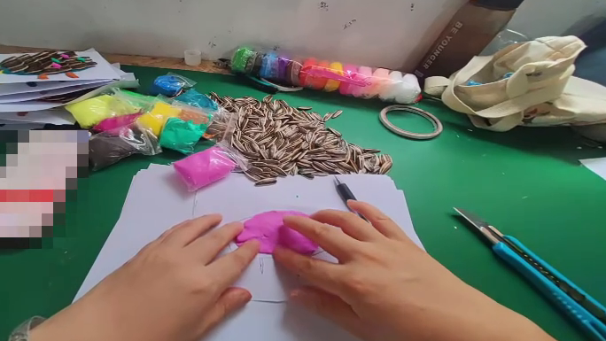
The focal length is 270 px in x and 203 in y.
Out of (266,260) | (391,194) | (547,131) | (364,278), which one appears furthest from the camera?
(547,131)

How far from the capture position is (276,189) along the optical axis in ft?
1.051

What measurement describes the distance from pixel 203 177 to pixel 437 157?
0.318 metres

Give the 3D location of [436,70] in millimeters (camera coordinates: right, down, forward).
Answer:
(242, -243, 518)

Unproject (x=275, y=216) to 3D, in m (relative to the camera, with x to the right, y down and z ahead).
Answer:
(-0.031, 0.060, 0.296)

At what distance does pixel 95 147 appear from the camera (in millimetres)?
263

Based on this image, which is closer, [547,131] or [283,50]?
[283,50]

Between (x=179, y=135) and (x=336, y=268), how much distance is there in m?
0.231

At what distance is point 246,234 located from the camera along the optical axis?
28.0 cm

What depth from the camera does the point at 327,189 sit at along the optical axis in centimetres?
33.5

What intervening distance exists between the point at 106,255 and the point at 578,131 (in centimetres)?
73.8

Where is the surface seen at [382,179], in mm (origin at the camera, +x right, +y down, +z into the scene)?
(92, 11, 365)

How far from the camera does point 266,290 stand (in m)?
0.258

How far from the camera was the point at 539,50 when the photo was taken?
41.6cm

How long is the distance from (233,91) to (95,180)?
10.30 inches

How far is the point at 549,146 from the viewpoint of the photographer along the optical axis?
0.510 m

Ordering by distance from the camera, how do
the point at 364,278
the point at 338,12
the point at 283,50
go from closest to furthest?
the point at 364,278 < the point at 338,12 < the point at 283,50

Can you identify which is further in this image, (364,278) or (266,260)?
(266,260)

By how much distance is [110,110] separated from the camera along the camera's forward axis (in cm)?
30.6

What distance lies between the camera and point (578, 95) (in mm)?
443

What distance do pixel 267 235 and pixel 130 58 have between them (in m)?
0.451

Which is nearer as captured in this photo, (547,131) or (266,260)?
(266,260)

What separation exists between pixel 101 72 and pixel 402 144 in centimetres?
43.5
